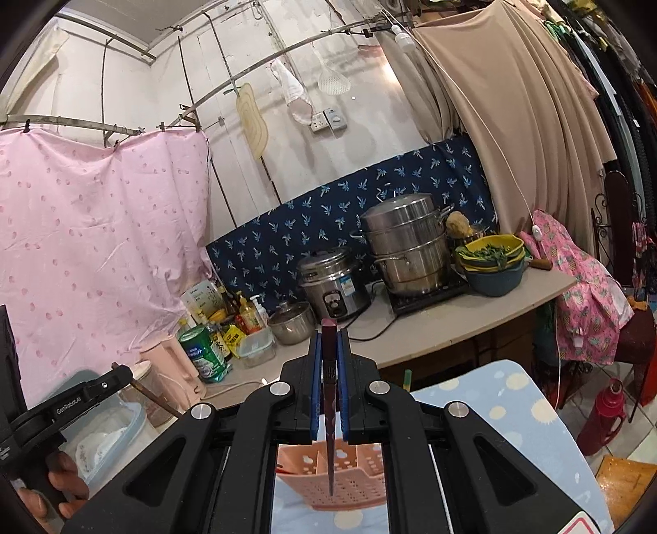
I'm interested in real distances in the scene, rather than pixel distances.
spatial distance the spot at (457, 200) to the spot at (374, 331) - 69.2 centimeters
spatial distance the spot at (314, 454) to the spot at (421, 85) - 137.9 centimeters
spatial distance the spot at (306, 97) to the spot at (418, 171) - 58.8 centimeters
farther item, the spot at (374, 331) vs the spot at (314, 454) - the spot at (374, 331)
